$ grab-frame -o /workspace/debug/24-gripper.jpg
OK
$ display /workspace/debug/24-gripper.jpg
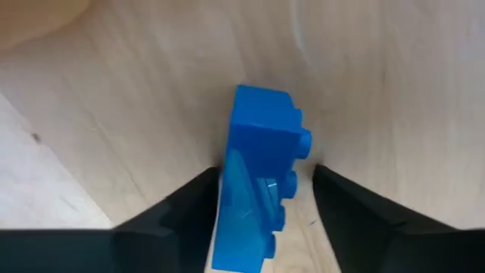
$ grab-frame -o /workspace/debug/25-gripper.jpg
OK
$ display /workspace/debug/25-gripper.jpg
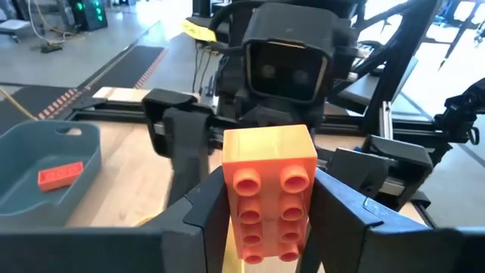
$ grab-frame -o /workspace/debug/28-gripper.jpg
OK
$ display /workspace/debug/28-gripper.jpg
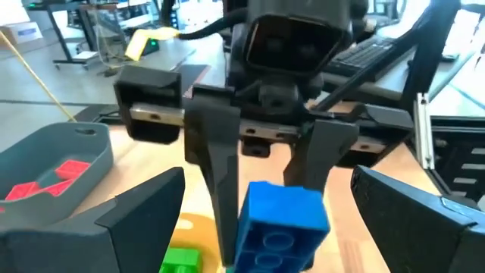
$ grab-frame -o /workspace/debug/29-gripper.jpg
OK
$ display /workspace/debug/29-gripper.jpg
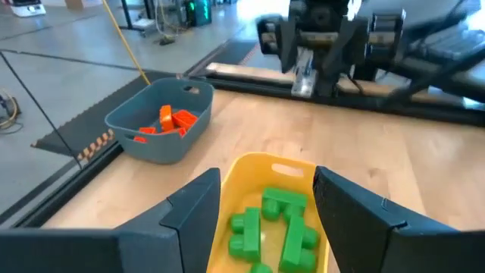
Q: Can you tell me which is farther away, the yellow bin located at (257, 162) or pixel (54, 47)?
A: Pixel (54, 47).
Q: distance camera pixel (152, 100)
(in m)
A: About 0.542 m.
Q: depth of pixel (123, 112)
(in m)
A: About 0.470 m.
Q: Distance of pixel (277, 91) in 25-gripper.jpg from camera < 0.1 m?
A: Nope.
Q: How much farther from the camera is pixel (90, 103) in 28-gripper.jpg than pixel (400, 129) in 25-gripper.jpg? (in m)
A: 2.072 m.
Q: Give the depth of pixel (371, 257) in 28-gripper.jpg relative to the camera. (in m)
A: About 0.323 m.
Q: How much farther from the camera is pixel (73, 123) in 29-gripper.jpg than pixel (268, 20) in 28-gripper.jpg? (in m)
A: 1.881 m.
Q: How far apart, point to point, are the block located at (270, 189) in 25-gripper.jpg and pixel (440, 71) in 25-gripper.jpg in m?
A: About 4.751 m.
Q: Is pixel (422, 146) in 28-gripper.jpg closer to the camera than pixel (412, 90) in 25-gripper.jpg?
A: Yep.
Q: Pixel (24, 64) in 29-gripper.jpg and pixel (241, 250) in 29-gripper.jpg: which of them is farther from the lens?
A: Pixel (24, 64) in 29-gripper.jpg.
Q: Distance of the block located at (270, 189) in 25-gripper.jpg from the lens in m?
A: About 0.089 m.
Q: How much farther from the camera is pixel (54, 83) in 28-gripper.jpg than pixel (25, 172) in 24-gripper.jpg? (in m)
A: 3.122 m.
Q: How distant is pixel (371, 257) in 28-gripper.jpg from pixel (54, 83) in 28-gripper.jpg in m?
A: About 4.079 m.
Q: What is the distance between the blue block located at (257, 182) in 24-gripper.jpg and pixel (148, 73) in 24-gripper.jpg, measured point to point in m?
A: About 0.061 m.
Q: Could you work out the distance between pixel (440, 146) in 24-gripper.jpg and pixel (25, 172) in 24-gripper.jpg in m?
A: About 0.202 m.
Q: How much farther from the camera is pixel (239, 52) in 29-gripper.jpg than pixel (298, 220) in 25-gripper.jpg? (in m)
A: 3.224 m.
